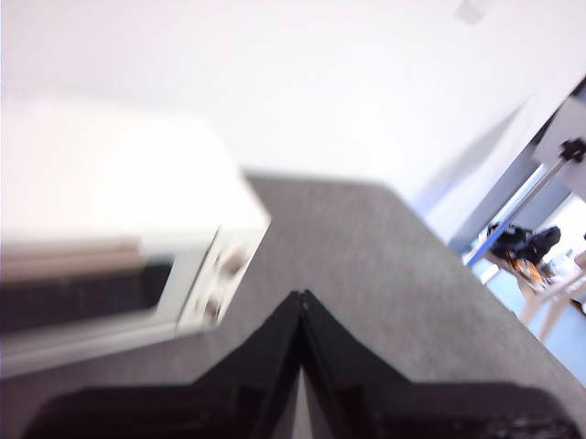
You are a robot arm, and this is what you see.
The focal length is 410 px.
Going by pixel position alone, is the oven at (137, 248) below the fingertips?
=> No.
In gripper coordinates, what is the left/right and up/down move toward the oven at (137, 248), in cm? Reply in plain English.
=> Aligning the claw with the oven at (137, 248) in the end effector's frame takes 15.0 cm to the left and 8.7 cm down.
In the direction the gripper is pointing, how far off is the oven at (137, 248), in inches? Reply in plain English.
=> The forward distance from the fingertips along the gripper's pointing direction to the oven at (137, 248) is 9.6 in.
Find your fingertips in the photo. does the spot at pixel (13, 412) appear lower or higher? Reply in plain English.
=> In the photo, the spot at pixel (13, 412) appears lower than the fingertips.
